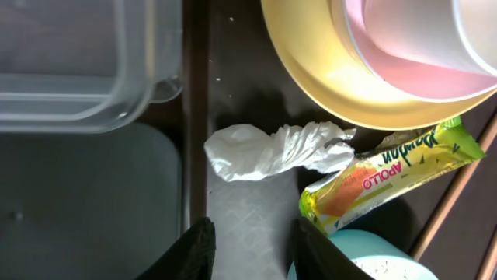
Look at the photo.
Q: If a wipe transition reveals the image starting from the right edge, is the gripper revealed after or before the white cup at pixel (436, 32)?
A: after
Q: Reading the photo left to right like a line of English text, do you come to the white cup at pixel (436, 32) after or before the photo's centre?
A: after
